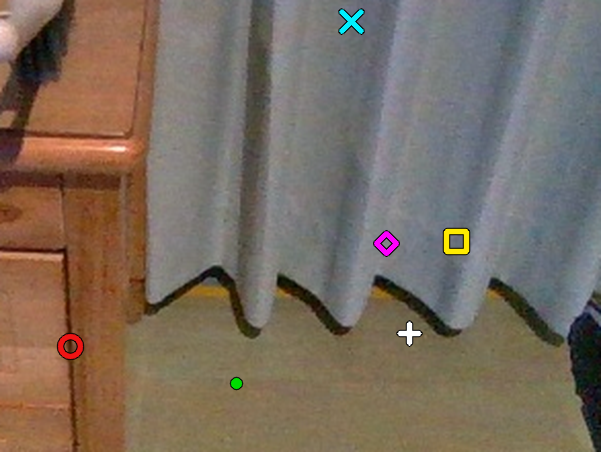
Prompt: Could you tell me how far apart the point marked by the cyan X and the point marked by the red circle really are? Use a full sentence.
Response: Measured in 3D, the distance from the point marked by the cyan X to the point marked by the red circle is 48.5 cm.

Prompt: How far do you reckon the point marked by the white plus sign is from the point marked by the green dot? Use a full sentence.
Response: The point marked by the white plus sign and the point marked by the green dot are 24.9 cm apart.

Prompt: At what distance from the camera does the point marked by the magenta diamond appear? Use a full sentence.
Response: Along the camera's viewing axis, the point marked by the magenta diamond is 112.0 cm out.

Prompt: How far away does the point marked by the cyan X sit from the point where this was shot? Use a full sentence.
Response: Along the camera's viewing axis, the point marked by the cyan X is 88.1 cm out.

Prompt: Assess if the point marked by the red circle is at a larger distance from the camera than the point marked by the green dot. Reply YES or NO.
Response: NO

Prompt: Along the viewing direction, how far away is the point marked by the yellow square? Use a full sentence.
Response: The point marked by the yellow square sits 107.1 cm from the camera.

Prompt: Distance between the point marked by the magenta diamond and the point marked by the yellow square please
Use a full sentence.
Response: As the crow flies, the point marked by the magenta diamond to the point marked by the yellow square is 9.4 cm.

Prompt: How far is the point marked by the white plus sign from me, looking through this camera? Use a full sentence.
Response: The distance from the camera to the point marked by the white plus sign is 112.3 cm.

